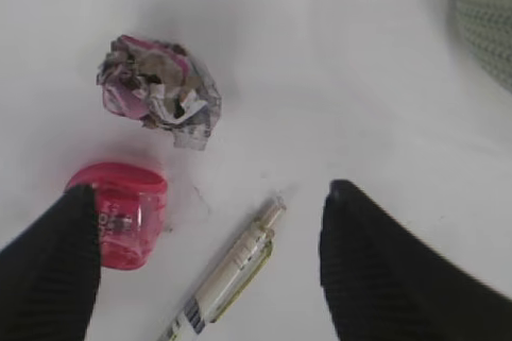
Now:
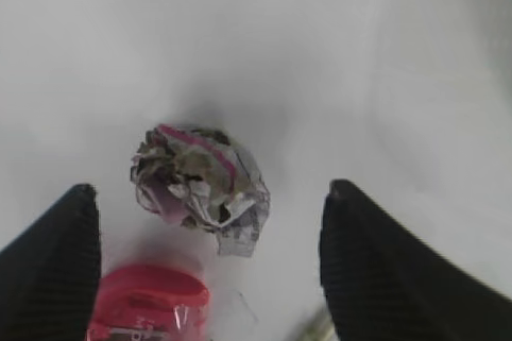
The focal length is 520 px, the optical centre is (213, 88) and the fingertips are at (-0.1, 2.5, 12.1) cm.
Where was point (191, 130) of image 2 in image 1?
[151, 41]
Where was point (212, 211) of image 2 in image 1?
[168, 105]
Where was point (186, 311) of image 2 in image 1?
[147, 201]
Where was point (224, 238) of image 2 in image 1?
[180, 133]
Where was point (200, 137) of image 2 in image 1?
[159, 46]
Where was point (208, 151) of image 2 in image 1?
[164, 53]
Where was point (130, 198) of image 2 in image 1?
[98, 103]
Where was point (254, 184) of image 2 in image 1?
[207, 89]
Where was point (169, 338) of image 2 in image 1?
[132, 222]
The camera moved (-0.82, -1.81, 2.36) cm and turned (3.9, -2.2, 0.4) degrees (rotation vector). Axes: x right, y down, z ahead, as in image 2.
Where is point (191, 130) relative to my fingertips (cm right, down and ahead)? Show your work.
Match in image 1: (151, 41)
Lens distortion: small
Without the rotation = (151, 41) rotated by (-3.9, 2.2, -0.4) degrees = (171, 77)
Parallax in y = 77 - 130 = -53 px
Pixels from centre = 77 - 88 = -11 px
Depth = (focal length * move down - pixels from centre * move ahead) / parallax = (520 * (-1.81) - (-11) * 2.36) / (-53) = (-941.2 - (-25.96)) / (-53) = -915.24 / (-53) = 17.3 cm
Right of the camera = (x - centre x) * depth / focal length = (191 - 213) * 17.3 / 520 = -0.7 cm
Down from the camera = (y - centre y) * depth / focal length = (130 - 88) * 17.3 / 520 = 1.4 cm
Offset = (right, down, depth) - fingertips = (-0.7, 1.4, 17.3) - (-0.1, 2.5, 12.1) = (-0.6, -1.1, 5.2) cm
Would closing now pinch that exact spot? no
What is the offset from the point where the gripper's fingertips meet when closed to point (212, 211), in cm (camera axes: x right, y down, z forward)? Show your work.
Match in image 1: (168, 105)
Lens distortion: small
Without the rotation = (168, 105) rotated by (-3.9, 2.2, -0.4) degrees = (188, 141)
Parallax in y = 141 - 211 = -70 px
Pixels from centre = 141 - 88 = 53 px
Depth = (focal length * move down - pixels from centre * move ahead) / parallax = (520 * (-1.81) - 53 * 2.36) / (-70) = (-941.2 - 125.08) / (-70) = -1066.28 / (-70) = 15.2 cm
Right of the camera = (x - centre x) * depth / focal length = (212 - 213) * 15.2 / 520 = 0.0 cm
Down from the camera = (y - centre y) * depth / focal length = (211 - 88) * 15.2 / 520 = 3.6 cm
Offset = (right, down, depth) - fingertips = (0.0, 3.6, 15.2) - (-0.1, 2.5, 12.1) = (0.1, 1.1, 3.1) cm
Would closing now pinch that exact spot? no
